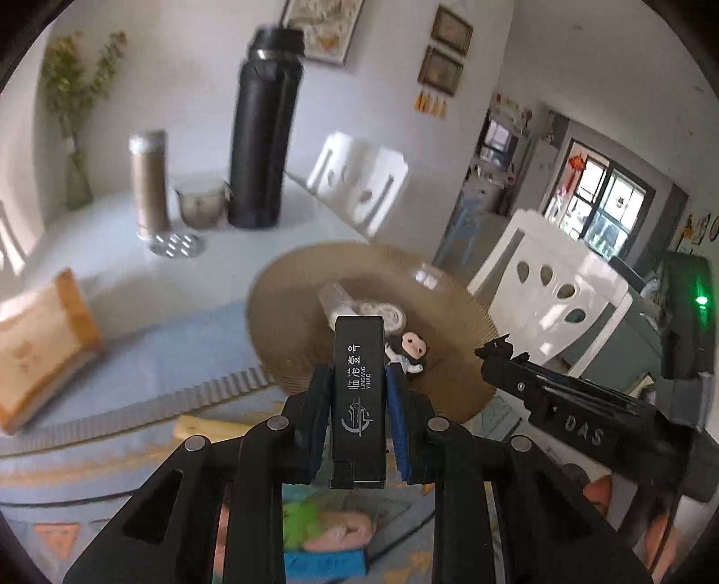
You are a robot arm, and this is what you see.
How much is the distance from pixel (244, 83) to the tall black flask at (265, 134)?
About 10.8 cm apart.
For this image, determine the depth of the small bowl.
About 40.8 cm from the camera.
When you look at this picture and think about how far things are from the camera, which would you say is nearer, pixel (395, 243) or the wide gold bowl at (286, 323)?
The wide gold bowl at (286, 323) is closer to the camera.
